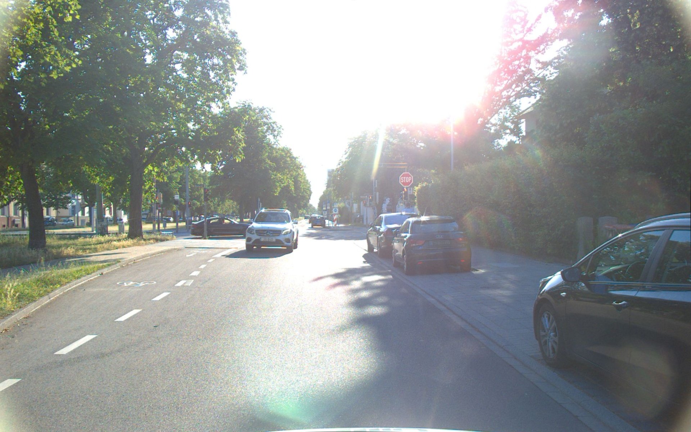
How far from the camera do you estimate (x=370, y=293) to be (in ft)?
36.9

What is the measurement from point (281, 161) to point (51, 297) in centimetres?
6554

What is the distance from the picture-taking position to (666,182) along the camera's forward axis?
52.0 ft

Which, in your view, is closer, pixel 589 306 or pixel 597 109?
pixel 589 306

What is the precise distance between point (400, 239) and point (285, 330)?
8.56m

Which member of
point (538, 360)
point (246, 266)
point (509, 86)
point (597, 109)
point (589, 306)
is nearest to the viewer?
point (589, 306)

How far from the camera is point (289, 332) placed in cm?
765

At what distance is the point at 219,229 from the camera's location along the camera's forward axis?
40615 mm

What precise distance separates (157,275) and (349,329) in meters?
8.22

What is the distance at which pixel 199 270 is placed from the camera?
51.1ft

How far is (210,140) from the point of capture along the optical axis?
2889 centimetres

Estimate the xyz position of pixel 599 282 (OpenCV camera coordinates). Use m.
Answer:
(2.16, 0.58, 5.04)

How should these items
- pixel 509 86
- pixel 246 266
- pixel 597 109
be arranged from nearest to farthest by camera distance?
pixel 246 266 < pixel 597 109 < pixel 509 86

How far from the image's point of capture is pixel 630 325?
442 centimetres

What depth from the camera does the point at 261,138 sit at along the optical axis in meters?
66.3

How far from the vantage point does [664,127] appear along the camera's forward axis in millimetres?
13646

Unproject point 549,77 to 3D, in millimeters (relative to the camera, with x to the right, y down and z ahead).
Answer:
(6548, -4238, 19182)

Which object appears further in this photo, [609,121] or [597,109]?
[597,109]

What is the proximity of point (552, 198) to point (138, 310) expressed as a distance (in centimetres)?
1098

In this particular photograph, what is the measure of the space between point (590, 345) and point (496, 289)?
6.05 metres

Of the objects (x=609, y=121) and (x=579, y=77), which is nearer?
(x=609, y=121)

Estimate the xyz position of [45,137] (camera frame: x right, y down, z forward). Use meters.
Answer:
(-9.06, -2.11, 17.23)

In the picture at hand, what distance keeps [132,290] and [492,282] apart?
24.1 feet
